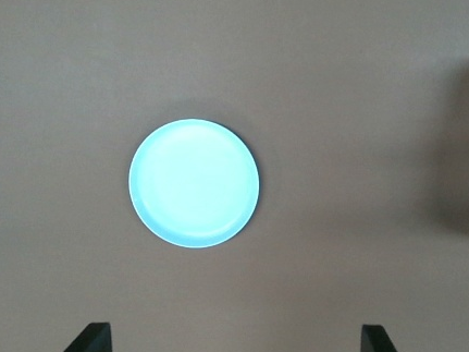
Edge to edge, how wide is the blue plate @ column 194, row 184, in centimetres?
Around 18.8 cm

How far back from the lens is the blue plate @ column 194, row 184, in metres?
Around 0.617 m

